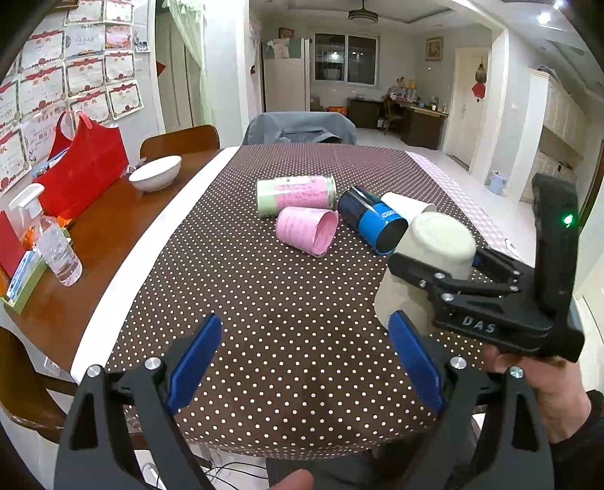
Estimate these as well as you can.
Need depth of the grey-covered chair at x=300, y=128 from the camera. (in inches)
37.3
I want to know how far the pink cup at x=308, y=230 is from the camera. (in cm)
30.3
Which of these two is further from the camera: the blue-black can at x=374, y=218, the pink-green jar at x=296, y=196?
pink-green jar
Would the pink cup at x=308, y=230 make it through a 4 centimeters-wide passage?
no
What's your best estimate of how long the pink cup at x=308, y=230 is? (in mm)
90
